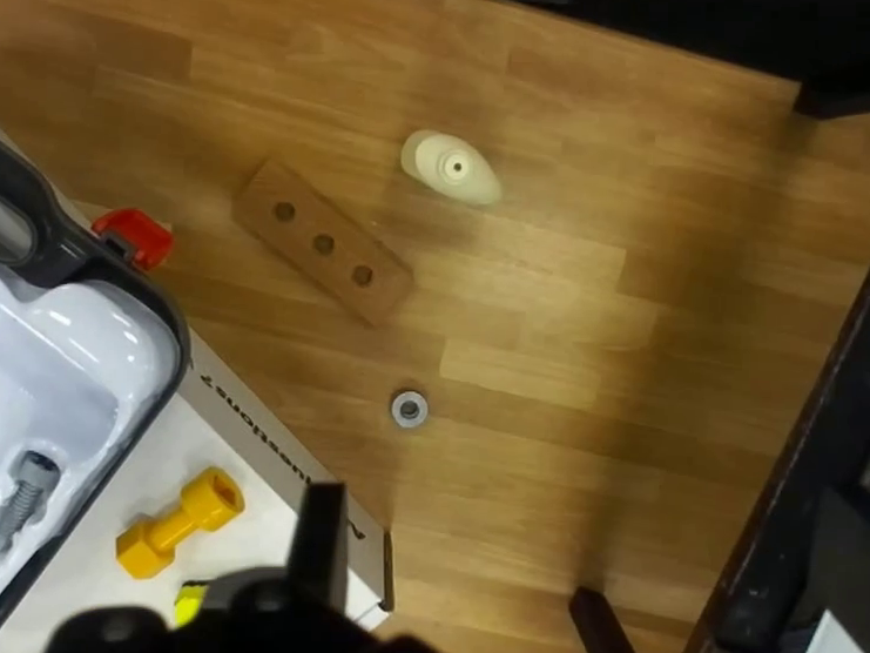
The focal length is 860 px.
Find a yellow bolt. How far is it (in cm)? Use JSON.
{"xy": [213, 502], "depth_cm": 44.7}
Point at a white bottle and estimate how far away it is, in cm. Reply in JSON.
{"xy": [447, 163], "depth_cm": 44.4}
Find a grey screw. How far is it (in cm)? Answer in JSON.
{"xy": [34, 472], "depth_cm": 42.7}
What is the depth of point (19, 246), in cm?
39.4
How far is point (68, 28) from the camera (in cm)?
50.9
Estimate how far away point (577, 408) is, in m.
0.574
